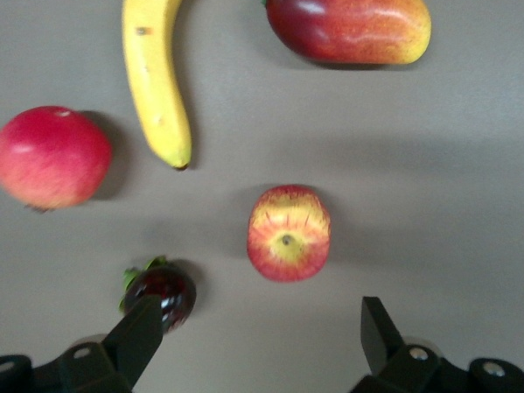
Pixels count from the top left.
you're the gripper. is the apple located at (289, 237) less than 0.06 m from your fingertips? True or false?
false
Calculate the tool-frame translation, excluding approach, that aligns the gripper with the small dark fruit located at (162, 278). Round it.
left by 9 cm / down by 3 cm
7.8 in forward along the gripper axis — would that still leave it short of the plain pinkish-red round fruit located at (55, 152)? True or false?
false
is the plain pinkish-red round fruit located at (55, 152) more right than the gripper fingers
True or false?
false
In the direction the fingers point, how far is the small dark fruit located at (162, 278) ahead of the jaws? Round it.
12 cm
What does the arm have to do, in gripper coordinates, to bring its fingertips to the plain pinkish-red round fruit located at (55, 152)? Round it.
left by 15 cm / up by 8 cm / forward by 8 cm
